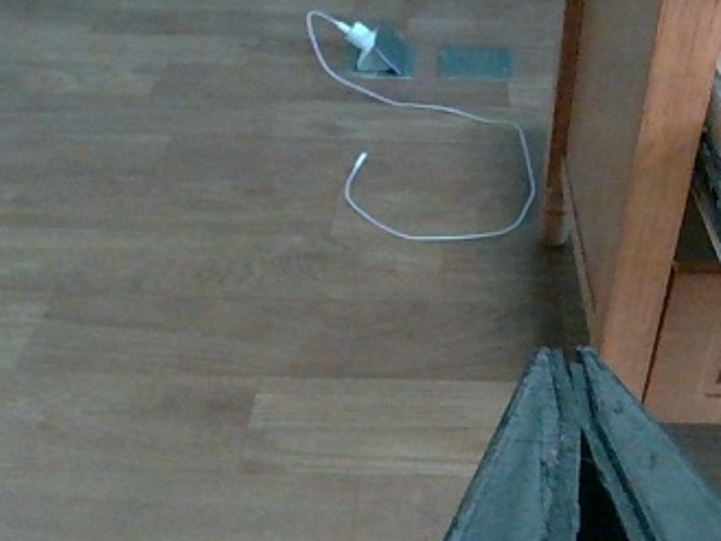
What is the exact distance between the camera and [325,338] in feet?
2.953

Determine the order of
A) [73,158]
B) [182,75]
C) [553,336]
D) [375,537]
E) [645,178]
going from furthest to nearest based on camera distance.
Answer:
[182,75] → [73,158] → [553,336] → [375,537] → [645,178]

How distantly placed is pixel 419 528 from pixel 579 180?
32.7 centimetres

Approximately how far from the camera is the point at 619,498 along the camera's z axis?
0.074 m

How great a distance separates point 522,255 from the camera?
0.990 meters

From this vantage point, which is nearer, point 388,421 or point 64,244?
point 388,421

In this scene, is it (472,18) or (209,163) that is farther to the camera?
(472,18)

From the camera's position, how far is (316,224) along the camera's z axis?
41.37 inches

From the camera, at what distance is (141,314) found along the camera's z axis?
3.083 feet

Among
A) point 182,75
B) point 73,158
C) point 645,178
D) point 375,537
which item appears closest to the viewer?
point 645,178

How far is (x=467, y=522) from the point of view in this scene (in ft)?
0.240

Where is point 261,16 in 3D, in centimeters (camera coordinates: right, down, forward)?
(-17.1, -44.8, 154.6)

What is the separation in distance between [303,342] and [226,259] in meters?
0.166

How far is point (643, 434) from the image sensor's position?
80mm

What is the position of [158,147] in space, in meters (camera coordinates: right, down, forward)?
(-0.265, -0.165, 1.195)

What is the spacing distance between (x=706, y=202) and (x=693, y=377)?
17.1cm

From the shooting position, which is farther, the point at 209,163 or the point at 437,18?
the point at 437,18

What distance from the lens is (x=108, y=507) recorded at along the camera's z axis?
0.752m

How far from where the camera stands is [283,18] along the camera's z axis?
153.5 centimetres

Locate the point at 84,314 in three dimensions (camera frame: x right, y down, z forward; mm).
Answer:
(-281, 43, 944)

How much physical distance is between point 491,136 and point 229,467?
620 millimetres

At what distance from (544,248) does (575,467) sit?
3.074 ft

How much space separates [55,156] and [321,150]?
0.344 metres
